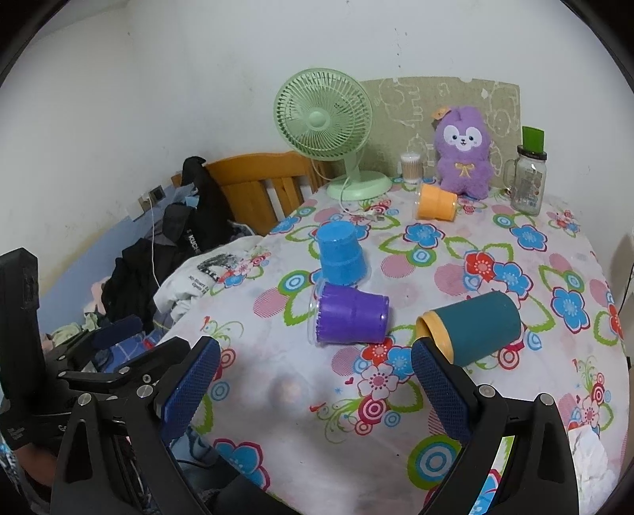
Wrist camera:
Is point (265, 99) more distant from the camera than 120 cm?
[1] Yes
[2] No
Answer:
2
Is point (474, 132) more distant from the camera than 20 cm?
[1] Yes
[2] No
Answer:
1
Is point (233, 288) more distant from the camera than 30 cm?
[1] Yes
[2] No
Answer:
1
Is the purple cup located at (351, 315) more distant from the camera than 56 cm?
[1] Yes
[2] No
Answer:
2
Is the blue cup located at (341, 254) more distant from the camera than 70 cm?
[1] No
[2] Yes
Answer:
1
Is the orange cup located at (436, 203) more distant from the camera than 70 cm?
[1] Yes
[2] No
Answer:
2
